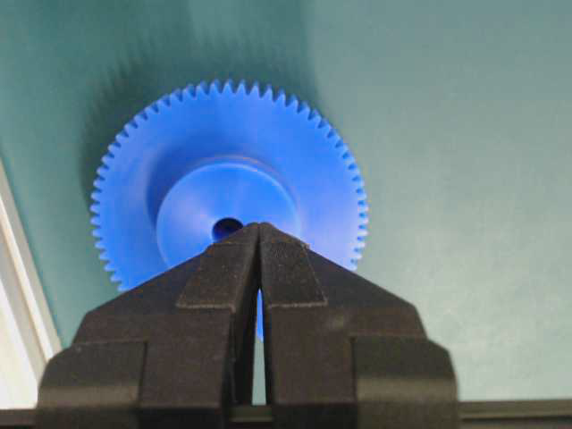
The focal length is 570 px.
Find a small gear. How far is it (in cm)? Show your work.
Location: (228, 170)
Edges: (93, 193), (357, 167)
Apparent span = √((357 - 93)² + (193 - 167)²) = 265 px
Physical span ≈ 9.9 cm
Distance from the camera = focal length · physical span / apparent span = 570 · 9.9 / 265 = 21.3 cm
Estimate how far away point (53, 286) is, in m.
0.240
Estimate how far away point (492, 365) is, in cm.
25.7
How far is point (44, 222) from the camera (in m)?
0.230
